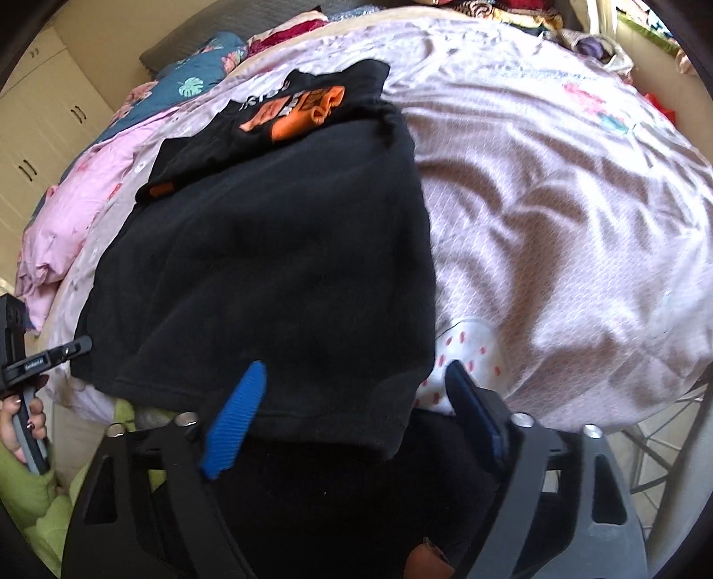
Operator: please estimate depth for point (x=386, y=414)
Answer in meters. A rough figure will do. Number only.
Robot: 0.10
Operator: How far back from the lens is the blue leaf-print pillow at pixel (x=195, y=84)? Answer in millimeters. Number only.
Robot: 725
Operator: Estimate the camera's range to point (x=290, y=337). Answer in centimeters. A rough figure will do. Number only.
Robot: 14
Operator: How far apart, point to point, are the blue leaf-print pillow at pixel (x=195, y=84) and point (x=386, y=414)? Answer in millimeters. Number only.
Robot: 1271
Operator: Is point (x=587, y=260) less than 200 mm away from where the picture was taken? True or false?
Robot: true
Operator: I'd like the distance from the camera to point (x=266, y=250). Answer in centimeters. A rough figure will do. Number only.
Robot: 16
